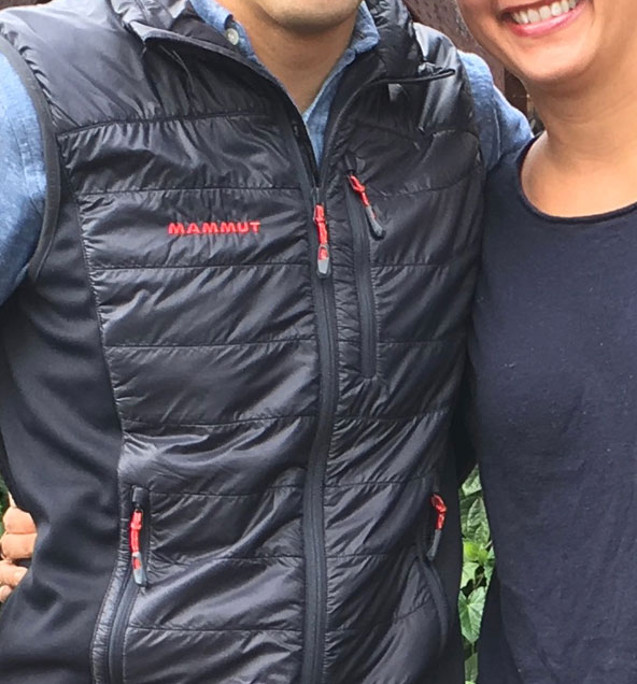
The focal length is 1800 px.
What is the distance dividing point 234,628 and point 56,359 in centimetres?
30

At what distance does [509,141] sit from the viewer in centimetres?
210

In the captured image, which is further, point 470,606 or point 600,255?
point 470,606

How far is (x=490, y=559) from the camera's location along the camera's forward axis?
7.84 feet

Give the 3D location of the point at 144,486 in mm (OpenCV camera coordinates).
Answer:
(-159, 132, 1666)

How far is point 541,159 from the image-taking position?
193 centimetres

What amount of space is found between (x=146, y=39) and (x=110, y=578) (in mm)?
506

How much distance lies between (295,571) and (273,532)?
0.13 feet

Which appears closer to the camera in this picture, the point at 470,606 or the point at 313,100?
the point at 313,100

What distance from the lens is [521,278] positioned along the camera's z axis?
1815mm

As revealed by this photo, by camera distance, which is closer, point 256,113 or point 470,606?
point 256,113

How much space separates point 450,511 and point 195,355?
36cm

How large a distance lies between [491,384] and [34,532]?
480 mm

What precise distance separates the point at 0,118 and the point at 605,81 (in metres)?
0.61

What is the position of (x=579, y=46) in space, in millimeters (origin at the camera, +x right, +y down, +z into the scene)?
(263, -297, 1788)

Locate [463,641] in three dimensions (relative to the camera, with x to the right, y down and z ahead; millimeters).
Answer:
(181, 373, 2269)

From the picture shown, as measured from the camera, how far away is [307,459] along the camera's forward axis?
1.71 m

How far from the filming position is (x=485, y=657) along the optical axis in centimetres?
188

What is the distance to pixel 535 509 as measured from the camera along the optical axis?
176 centimetres

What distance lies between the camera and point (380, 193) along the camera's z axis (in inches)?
71.1

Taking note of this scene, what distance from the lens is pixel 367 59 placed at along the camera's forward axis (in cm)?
186
